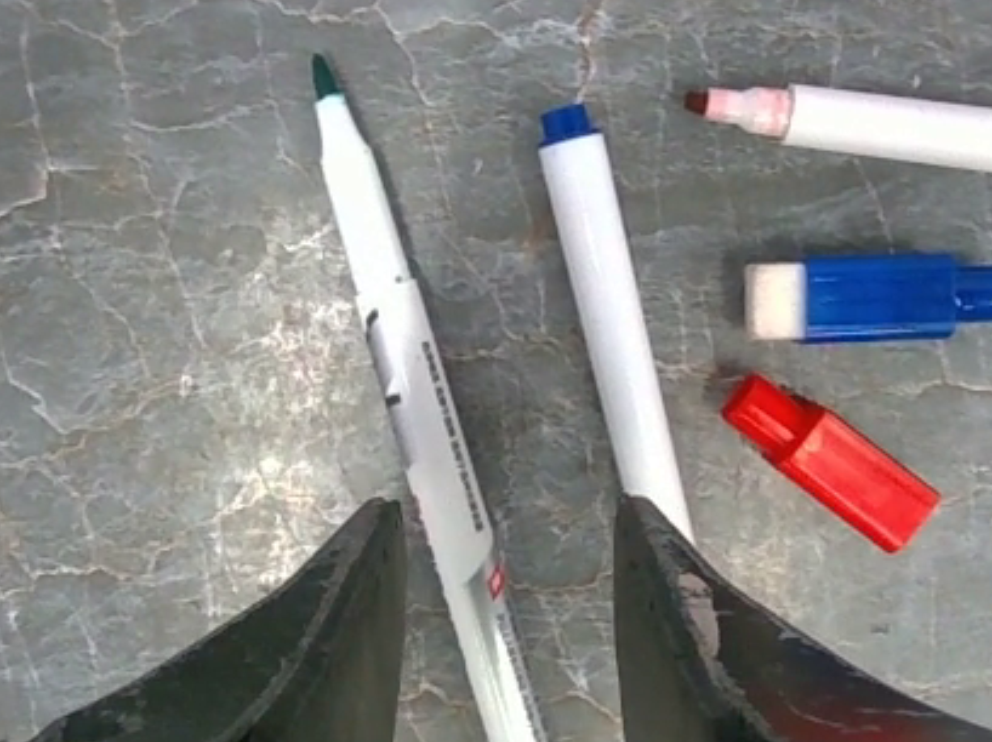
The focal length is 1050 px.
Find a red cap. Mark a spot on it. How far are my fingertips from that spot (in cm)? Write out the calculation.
Where the fingertips would meet: at (507, 525), depth ~ 14.9 cm
Red cap: at (835, 464), depth ~ 15.7 cm
Ahead = object depth - fingertip depth = 15.7 - 14.9 = 0.8 cm
Right of the fingertips ~ 4.9 cm
Down from the fingertips ~ -0.8 cm
Straight-line distance = sqrt(ahead**2 + right**2 + down**2) = sqrt(0.8**2 + 4.9**2 + (-0.8)**2) = 5.0 cm
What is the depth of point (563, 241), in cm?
15.9
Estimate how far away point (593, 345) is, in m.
0.161
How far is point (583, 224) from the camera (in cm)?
15.6
